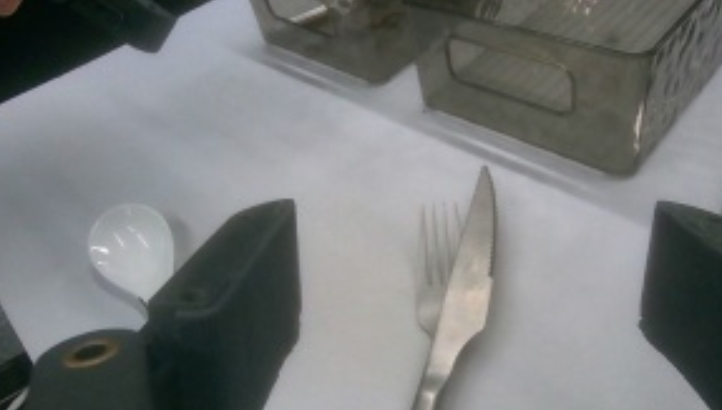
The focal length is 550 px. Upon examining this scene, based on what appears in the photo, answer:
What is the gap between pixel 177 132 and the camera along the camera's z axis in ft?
1.38

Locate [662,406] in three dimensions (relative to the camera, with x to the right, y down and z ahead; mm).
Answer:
(115, 77, 198)

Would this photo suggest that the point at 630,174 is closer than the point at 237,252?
No

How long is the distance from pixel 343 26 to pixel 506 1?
0.12 meters

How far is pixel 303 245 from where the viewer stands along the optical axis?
306 mm

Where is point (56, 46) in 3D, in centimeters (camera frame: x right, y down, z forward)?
(-58.7, -30.9, 112.6)

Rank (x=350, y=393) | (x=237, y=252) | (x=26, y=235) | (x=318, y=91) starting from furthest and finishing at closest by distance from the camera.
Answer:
(x=318, y=91) → (x=26, y=235) → (x=350, y=393) → (x=237, y=252)

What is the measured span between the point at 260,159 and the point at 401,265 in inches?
5.55

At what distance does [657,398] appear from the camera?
0.20 metres

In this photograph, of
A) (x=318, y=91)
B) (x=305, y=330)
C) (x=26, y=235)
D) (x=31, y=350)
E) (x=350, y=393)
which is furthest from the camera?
(x=318, y=91)

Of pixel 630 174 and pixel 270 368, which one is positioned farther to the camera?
pixel 630 174

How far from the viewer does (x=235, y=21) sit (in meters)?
0.54

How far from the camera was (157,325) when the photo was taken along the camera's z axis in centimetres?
6.9

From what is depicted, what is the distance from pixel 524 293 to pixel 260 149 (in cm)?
21.0

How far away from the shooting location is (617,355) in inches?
8.51

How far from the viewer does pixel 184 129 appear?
41.9 centimetres

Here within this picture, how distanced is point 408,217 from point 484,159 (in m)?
0.06

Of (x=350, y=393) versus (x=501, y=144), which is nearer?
(x=350, y=393)

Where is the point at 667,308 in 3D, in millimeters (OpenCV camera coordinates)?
(52, 18, 88)

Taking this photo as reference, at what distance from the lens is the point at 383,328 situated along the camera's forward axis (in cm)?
25.5

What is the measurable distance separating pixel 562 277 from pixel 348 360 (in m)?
0.11

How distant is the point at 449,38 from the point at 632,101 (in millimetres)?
110

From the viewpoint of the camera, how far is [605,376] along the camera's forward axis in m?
0.21
